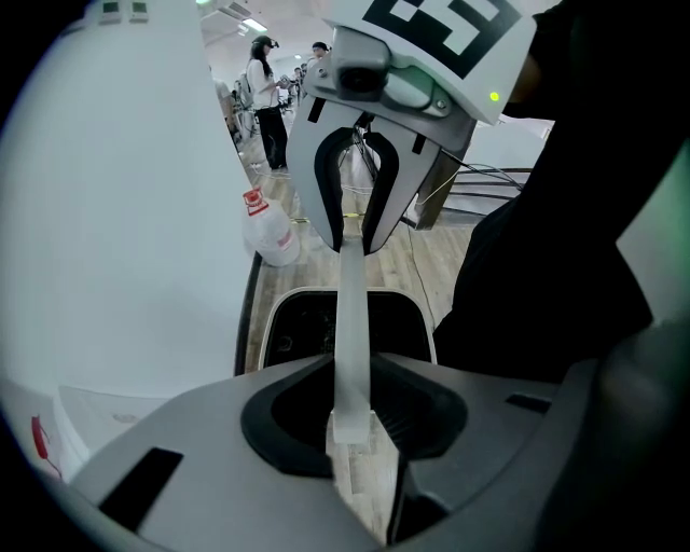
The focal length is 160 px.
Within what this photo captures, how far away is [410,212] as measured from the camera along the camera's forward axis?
124.1cm

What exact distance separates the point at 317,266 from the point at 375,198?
1.03 m

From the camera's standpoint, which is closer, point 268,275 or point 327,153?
point 327,153

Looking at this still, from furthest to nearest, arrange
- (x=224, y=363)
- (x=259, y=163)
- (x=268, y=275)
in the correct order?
1. (x=259, y=163)
2. (x=268, y=275)
3. (x=224, y=363)

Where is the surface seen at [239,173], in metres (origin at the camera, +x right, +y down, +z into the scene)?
(-0.682, -0.647, 0.822)

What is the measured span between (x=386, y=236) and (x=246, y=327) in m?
1.04

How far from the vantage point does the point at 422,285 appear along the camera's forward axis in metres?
1.03

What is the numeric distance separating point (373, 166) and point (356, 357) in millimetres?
2074

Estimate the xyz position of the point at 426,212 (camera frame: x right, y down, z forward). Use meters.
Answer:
(0.611, -0.481, 1.145)

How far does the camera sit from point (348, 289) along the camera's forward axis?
0.11m

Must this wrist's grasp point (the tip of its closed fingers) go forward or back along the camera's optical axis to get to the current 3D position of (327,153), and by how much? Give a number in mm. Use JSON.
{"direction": "back", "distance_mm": 21}

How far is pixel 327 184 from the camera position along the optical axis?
0.10 m

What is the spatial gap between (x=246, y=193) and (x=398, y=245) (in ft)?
3.48

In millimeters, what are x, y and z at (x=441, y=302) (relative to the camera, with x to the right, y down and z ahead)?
(612, 180, 967)

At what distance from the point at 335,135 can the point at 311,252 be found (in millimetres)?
1131

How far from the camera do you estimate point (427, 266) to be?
1100 mm

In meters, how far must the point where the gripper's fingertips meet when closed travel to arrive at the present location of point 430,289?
1.06

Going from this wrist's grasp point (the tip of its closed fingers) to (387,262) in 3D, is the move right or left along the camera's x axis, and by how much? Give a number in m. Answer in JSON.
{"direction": "right", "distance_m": 0.276}

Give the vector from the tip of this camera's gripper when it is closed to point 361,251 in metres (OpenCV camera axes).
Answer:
(0.003, -0.071, 0.016)

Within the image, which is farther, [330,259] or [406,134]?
[330,259]

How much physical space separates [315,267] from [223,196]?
70.9 cm

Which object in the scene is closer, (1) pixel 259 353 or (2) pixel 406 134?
(2) pixel 406 134

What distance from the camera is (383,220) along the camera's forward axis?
113 mm

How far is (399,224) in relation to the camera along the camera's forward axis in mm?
1309

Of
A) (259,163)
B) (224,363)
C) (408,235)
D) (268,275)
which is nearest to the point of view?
(224,363)

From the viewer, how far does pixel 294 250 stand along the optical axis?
1.09m

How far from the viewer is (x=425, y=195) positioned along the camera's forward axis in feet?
3.44
